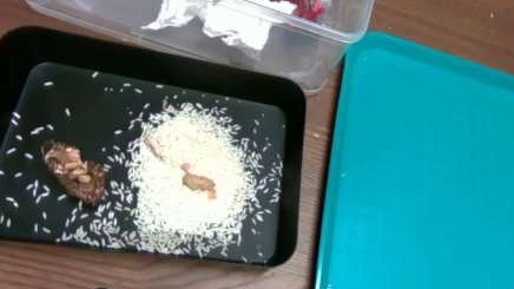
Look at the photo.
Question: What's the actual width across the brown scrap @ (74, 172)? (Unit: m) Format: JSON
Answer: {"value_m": 0.026}

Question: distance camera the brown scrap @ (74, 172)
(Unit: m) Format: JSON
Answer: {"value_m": 0.309}

